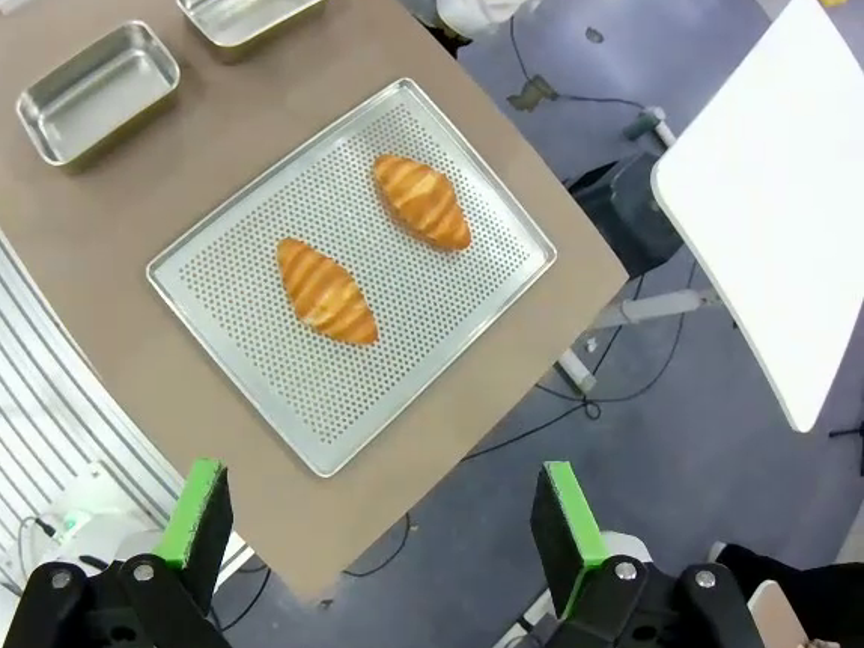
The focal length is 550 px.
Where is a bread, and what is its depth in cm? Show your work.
Location: (327, 299)
Endpoints: (297, 240), (349, 343)
Apparent size = √((349 - 297)² + (343 - 240)²) = 115 px
Physical size ≈ 12.4 cm
Distance from the camera = focal length · physical size / apparent size = 550 · 12.4 / 115 = 59.3 cm
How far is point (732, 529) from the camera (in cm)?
178.8
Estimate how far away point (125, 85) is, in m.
0.580
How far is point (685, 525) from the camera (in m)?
1.728
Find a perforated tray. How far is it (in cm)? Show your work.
Location: (324, 392)
Endpoints: (271, 169), (442, 369)
Apparent size = √((442 - 271)² + (369 - 169)²) = 263 px
Physical size ≈ 30.8 cm
Distance from the camera = focal length · physical size / apparent size = 550 · 30.8 / 263 = 64.4 cm
